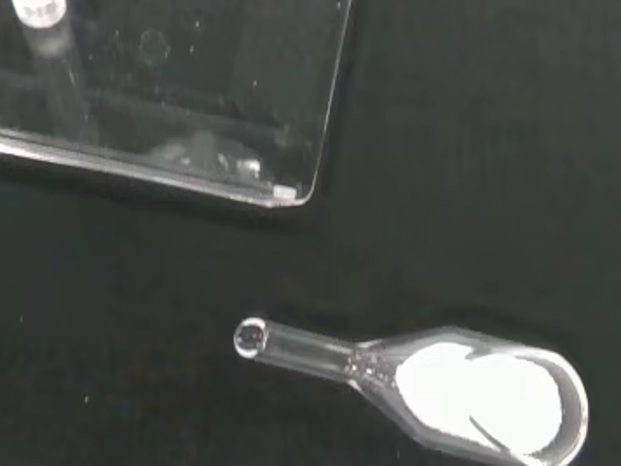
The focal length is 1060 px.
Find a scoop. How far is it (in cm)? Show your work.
Position in the image: (480, 395)
Opposite edges: (234, 336), (589, 425)
Size in the image = √((589 - 234)² + (425 - 336)²) = 366 px
True size ≈ 10.9 cm
Distance from the camera = focal length · true size / size in the image = 1060 · 10.9 / 366 = 31.6 cm
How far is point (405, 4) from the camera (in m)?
0.375
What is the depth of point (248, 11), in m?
0.365
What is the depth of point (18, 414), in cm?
31.0
